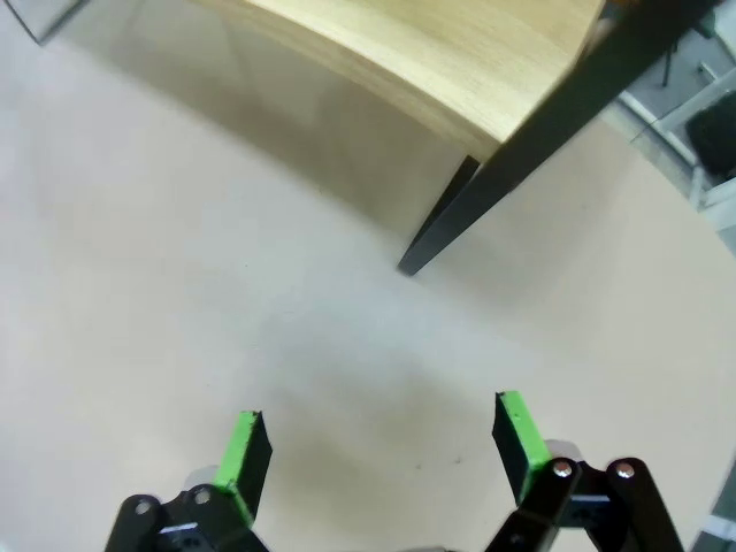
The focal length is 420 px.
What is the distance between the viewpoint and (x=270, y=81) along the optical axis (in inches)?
10.84

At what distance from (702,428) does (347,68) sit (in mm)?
397

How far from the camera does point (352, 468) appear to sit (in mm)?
241

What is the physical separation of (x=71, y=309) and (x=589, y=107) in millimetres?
306

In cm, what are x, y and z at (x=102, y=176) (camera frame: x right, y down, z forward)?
(-19.4, -7.9, 25.1)

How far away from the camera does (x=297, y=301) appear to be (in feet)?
0.830

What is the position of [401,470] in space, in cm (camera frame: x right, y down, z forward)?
(2.1, 11.8, 24.4)

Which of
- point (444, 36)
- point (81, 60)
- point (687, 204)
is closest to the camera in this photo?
point (444, 36)

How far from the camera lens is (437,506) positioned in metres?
0.242

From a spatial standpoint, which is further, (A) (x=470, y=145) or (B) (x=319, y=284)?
(B) (x=319, y=284)

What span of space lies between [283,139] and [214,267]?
0.323 ft

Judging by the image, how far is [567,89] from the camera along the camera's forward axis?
7.4cm

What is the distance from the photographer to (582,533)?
0.246 meters

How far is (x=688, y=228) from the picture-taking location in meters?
0.298

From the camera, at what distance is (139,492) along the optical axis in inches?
8.76

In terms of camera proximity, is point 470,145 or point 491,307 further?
point 491,307

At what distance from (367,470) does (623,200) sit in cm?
28.6

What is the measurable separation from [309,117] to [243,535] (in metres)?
0.262

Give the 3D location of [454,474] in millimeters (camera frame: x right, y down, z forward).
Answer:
(56, 124, 246)

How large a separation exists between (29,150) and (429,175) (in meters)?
0.327

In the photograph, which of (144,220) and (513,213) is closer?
(144,220)

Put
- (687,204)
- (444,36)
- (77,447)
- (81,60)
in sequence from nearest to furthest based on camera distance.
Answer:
(444,36) < (77,447) < (81,60) < (687,204)

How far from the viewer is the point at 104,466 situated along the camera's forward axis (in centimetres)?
22.2
